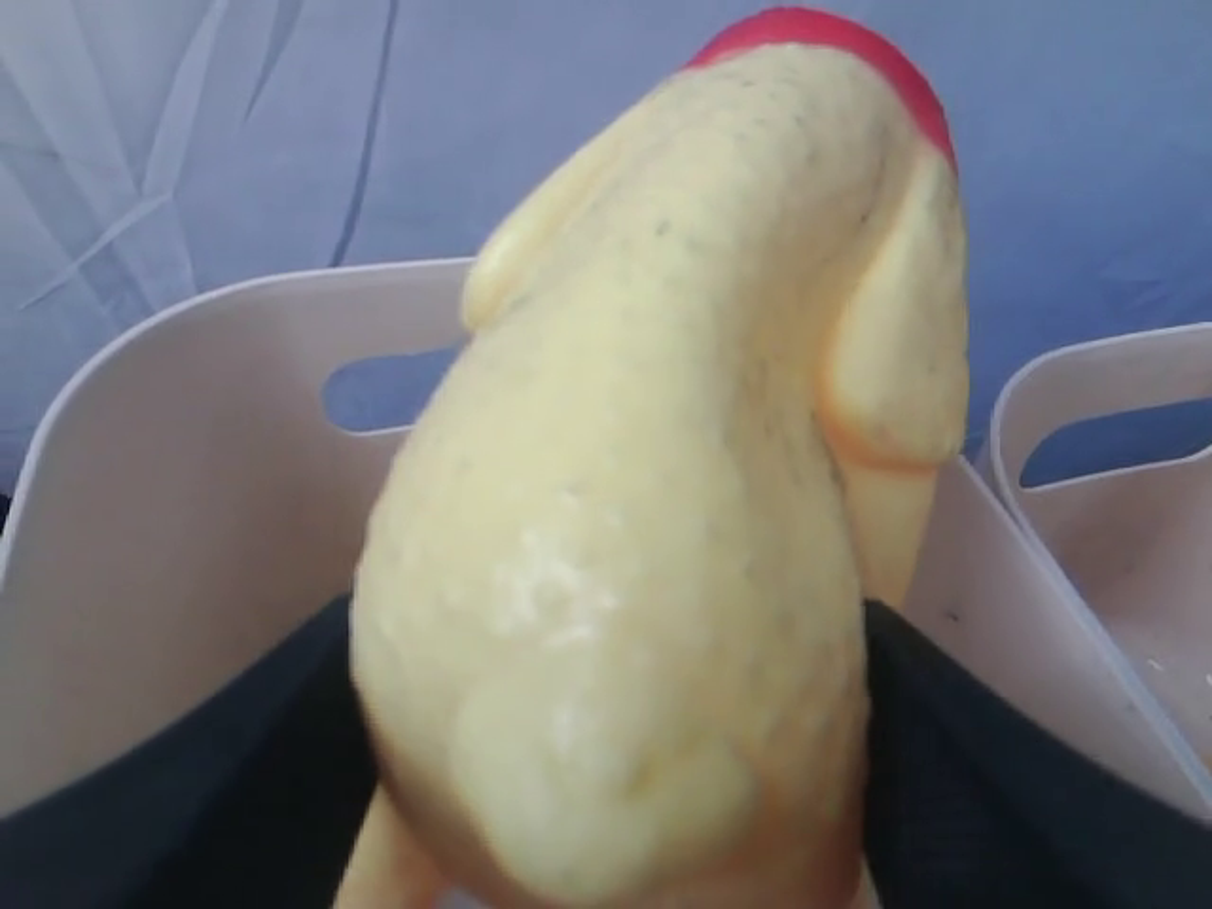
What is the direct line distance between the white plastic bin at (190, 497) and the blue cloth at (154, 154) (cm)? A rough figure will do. 19 centimetres.
